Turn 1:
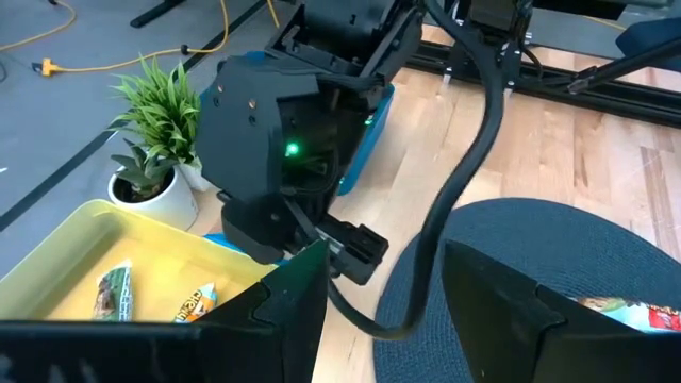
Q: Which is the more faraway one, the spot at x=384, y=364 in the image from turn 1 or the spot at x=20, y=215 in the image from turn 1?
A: spot at x=20, y=215 in the image from turn 1
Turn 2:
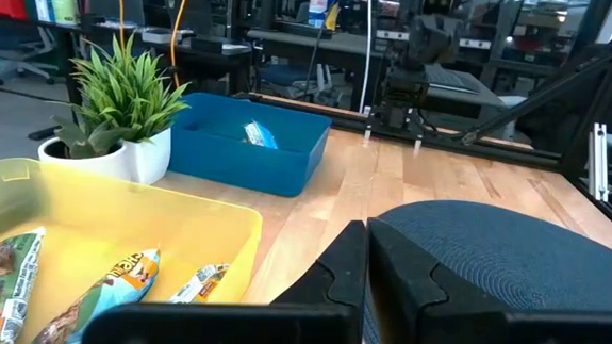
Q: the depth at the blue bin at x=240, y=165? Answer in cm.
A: 46.0
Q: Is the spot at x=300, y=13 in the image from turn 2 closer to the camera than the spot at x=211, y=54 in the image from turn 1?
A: yep
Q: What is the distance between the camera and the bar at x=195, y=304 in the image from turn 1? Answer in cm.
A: 34.9
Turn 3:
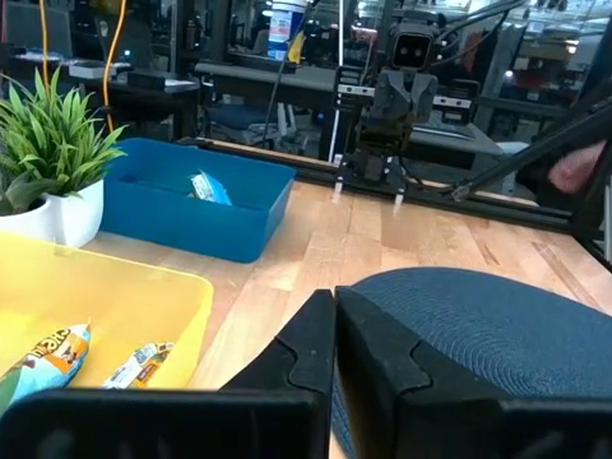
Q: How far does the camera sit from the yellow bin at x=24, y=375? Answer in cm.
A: 23.2
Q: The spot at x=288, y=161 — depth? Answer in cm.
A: 81.2
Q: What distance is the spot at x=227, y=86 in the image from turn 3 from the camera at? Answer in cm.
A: 106.2
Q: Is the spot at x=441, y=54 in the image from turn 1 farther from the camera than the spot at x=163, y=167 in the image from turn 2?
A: yep
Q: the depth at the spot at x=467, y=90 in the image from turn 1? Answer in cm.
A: 61.0
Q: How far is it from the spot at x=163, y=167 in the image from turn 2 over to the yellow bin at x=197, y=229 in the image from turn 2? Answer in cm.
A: 17.4
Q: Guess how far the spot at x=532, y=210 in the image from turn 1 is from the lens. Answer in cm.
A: 44.5
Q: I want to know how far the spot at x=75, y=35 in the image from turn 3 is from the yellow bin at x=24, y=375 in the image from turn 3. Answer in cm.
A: 326.2
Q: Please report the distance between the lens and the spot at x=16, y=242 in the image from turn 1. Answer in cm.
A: 140.8
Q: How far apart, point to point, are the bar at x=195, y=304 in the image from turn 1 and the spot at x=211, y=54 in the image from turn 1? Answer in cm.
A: 229.8
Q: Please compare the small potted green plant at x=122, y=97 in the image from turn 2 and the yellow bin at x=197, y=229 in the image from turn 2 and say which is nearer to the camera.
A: yellow bin
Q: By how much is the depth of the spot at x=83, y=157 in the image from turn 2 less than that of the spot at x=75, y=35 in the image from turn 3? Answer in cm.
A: 242.3
